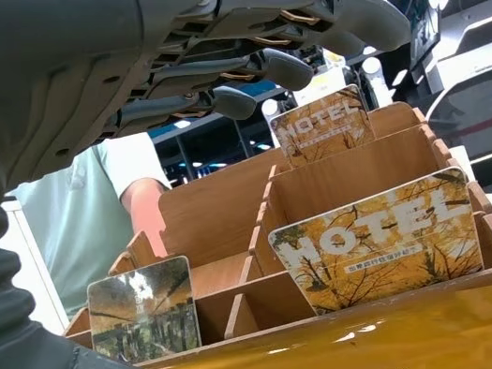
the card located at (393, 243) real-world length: 0.053 m
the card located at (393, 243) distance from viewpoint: 0.114 m
